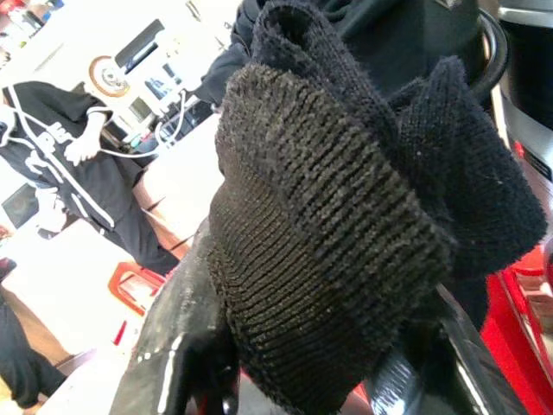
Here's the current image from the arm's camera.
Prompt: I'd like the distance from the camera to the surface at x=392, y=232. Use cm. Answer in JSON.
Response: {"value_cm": 5.4}

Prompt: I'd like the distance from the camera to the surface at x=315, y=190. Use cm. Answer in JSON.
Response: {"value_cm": 5.5}

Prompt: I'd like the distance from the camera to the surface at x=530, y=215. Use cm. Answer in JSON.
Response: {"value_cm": 6.4}

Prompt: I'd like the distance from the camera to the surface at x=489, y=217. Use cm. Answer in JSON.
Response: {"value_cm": 6.4}

